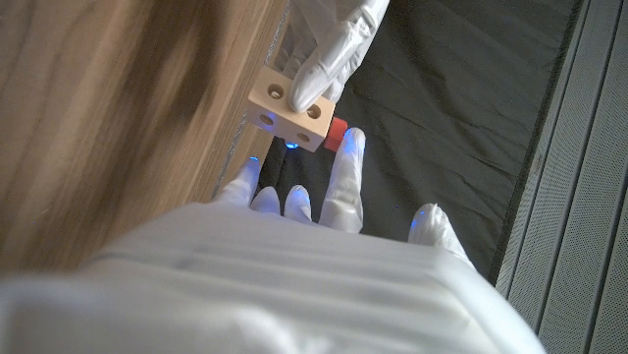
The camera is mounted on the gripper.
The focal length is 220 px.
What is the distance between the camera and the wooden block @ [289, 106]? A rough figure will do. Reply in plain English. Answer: Relative to the camera, the wooden block @ [289, 106] sits at a depth of 16 centimetres.
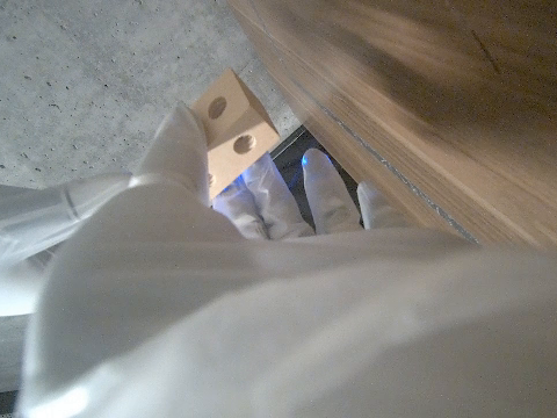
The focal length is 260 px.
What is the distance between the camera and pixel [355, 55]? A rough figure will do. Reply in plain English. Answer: Relative to the camera, pixel [355, 55] sits at a depth of 21 centimetres.
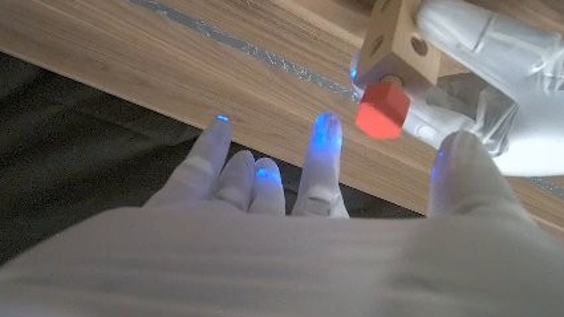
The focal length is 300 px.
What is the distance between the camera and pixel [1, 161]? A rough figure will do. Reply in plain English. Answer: Relative to the camera, pixel [1, 161] sits at a depth of 49 centimetres.
